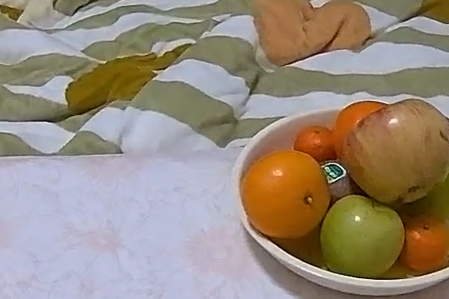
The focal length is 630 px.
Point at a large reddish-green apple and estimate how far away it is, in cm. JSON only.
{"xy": [400, 151], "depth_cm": 38.4}
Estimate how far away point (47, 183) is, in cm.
50.5
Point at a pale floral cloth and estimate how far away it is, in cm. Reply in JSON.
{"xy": [121, 288], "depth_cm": 42.2}
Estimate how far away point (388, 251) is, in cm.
39.4
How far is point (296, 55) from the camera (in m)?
1.01
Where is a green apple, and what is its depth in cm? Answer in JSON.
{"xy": [362, 236], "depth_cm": 39.1}
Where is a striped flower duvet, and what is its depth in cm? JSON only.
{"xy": [129, 38], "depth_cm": 104.8}
